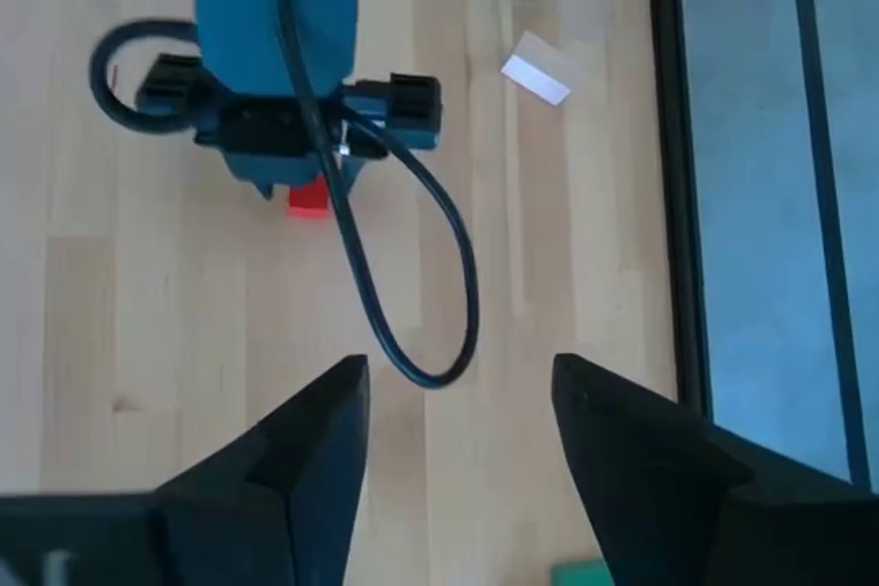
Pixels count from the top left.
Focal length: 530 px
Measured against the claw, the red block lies left.
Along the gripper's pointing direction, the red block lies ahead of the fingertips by 32 centimetres.
